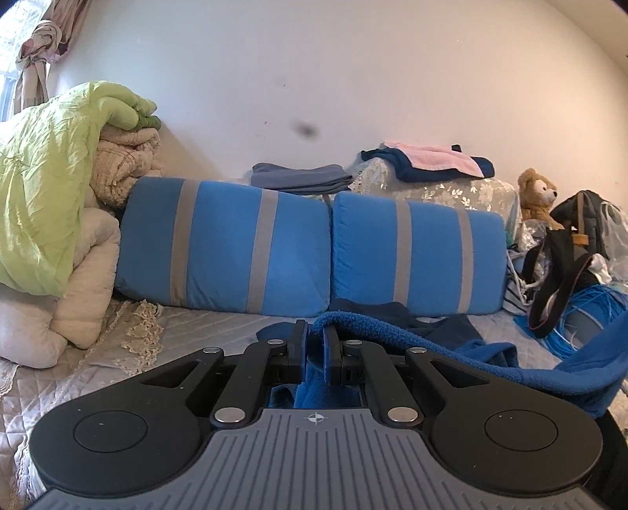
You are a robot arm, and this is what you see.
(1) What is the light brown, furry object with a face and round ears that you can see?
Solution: It is a teddy bear.
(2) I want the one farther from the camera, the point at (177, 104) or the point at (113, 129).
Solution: My answer is the point at (177, 104).
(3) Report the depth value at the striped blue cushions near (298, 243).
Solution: 69.1 centimetres, roughly.
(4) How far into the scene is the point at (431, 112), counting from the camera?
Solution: Close to 89.1 centimetres.
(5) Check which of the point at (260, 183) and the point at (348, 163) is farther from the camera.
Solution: The more distant is the point at (348, 163).
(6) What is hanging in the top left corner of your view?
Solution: A tied-back curtain
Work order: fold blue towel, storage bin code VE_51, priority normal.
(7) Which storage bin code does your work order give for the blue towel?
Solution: The work order gives the storage bin code VE_51.
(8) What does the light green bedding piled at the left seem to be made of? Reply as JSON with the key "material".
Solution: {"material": "fabric"}
